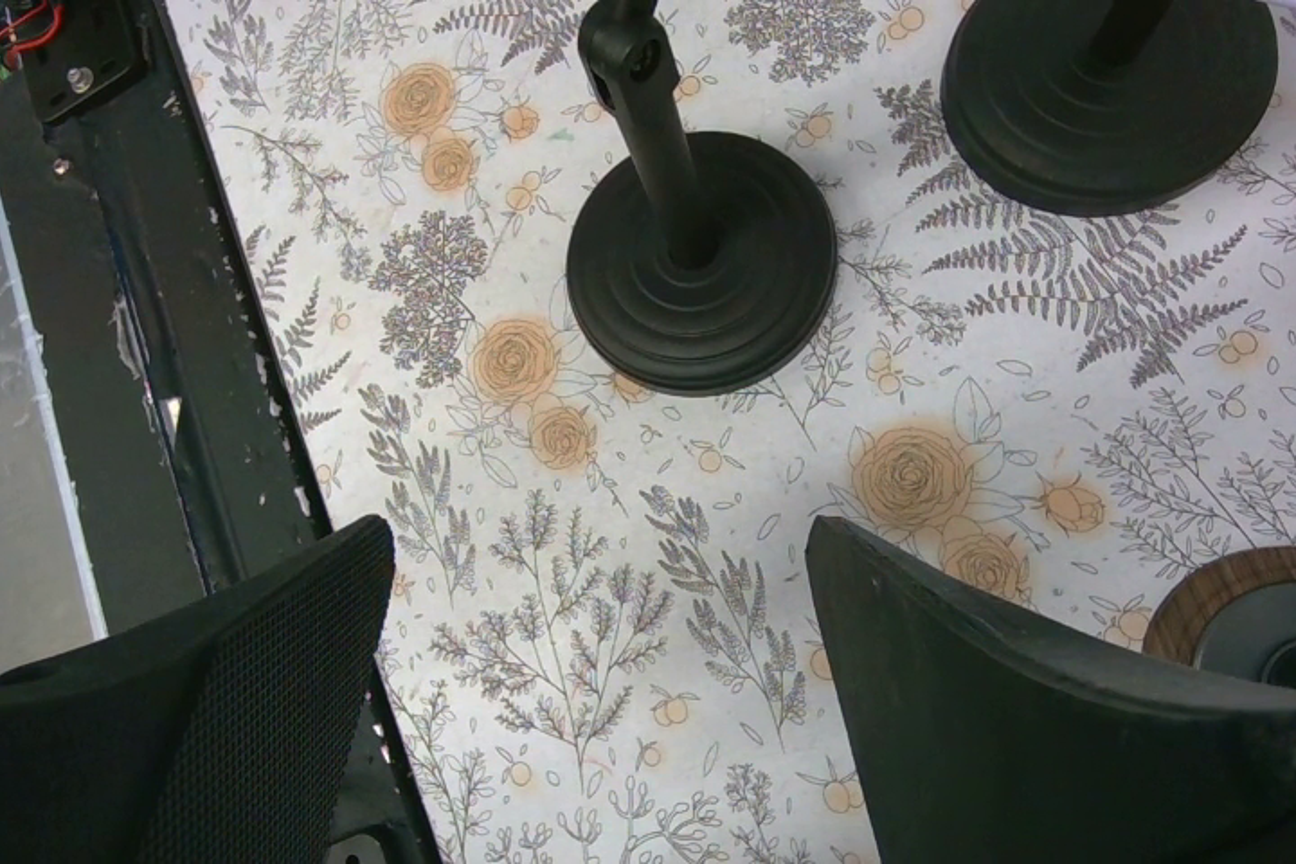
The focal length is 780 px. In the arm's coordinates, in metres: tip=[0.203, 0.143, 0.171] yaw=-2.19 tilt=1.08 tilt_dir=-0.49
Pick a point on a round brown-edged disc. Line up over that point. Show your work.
Round brown-edged disc: pixel (1257, 567)
Going straight down, the gripper lands at: (710, 565)
Error right in the image ~ 0.187 m
Error up in the image ~ -0.003 m
Image right, in the arm's axes = (cos(yaw), sin(yaw)) = (cos(-2.19), sin(-2.19)) = (-0.580, -0.814)
Image up, in the arm's axes = (-sin(yaw), cos(yaw)) = (0.814, -0.580)
Move = error right * image right + error up * image up = 0.187 * (-0.580, -0.814) + (-0.003) * (0.814, -0.580) = (-0.111, -0.150) m
New position = tip + move = (0.203, 0.143) + (-0.111, -0.150) = (0.092, -0.007) m
Length of the move = sqrt((-0.111)**2 + (-0.150)**2) = 0.187 m
Lined up before the move (within 0.02 m)? 0.187 >= 0.02, so no
